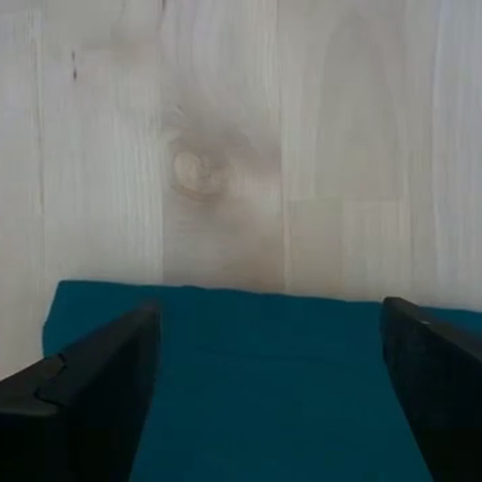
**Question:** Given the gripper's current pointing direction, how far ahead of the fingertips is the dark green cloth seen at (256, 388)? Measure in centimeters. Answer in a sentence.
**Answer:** The remaining forward travel before the fingers are even with the dark green cloth seen at (256, 388) is 2.7 centimeters.

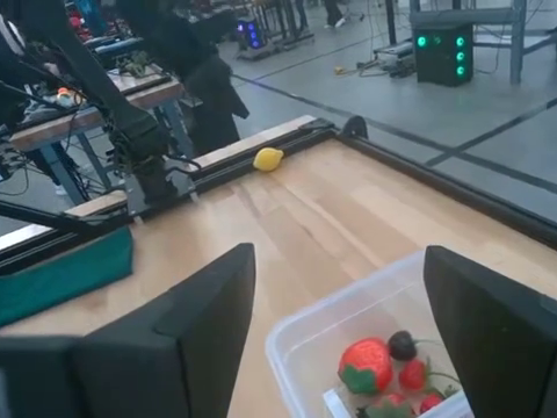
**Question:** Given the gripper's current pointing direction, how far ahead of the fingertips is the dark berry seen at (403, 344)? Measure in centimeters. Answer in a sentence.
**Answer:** The remaining forward travel before the fingers are even with the dark berry seen at (403, 344) is 17.7 centimeters.

